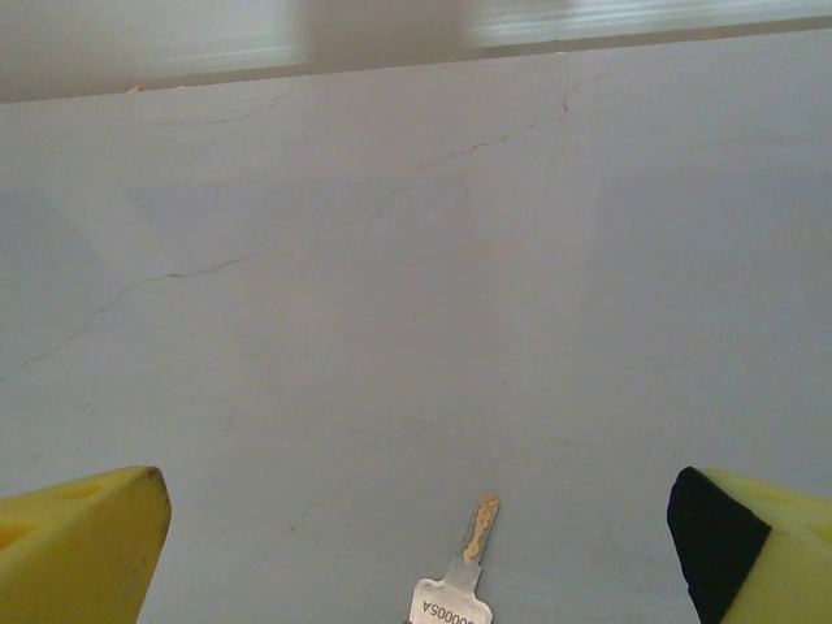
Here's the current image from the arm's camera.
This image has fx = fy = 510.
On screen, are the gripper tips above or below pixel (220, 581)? above
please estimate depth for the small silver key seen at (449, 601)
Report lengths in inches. approximately 6.0 in
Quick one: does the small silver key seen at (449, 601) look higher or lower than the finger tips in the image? lower
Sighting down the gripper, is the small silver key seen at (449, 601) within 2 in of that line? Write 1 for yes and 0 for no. 0
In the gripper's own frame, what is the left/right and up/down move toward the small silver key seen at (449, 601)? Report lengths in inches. right by 0.4 in, down by 2.9 in
